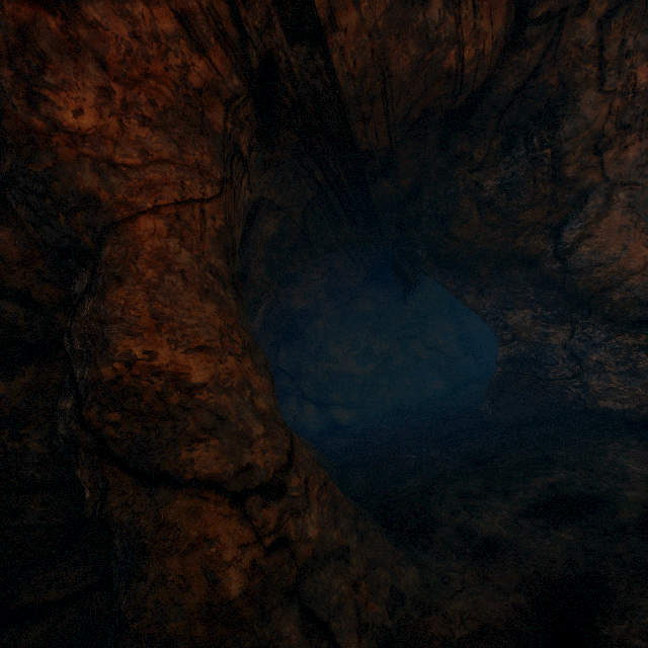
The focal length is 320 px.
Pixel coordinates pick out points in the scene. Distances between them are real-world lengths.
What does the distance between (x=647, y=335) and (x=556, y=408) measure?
1778mm

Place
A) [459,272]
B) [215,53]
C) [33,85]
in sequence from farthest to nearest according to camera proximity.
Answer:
[459,272], [215,53], [33,85]

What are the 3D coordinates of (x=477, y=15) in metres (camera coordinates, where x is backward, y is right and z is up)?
(-3.28, 1.55, 3.12)

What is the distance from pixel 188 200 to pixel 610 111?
16.5 ft

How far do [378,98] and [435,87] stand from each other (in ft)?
2.35

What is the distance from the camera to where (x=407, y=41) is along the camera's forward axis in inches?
126

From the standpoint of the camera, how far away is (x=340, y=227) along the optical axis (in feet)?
24.1

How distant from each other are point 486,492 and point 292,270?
5761 millimetres

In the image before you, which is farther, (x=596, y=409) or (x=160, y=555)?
(x=596, y=409)

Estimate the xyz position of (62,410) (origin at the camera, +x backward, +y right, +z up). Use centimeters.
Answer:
(-264, -214, -71)

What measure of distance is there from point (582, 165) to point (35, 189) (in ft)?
19.9

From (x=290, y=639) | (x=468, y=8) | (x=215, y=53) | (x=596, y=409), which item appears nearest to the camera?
(x=290, y=639)

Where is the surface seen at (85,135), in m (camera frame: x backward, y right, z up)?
(-2.43, -1.79, 1.42)

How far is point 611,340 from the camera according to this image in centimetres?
483

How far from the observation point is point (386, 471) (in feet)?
18.0

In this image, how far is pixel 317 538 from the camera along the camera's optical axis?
240 centimetres

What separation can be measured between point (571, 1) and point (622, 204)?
2.42 metres

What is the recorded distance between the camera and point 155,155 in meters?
2.58

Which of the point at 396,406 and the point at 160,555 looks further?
the point at 396,406

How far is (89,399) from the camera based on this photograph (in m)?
2.41

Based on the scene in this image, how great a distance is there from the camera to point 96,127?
2438 mm

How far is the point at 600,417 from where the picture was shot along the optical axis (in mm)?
4676

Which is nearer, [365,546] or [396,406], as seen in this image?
[365,546]
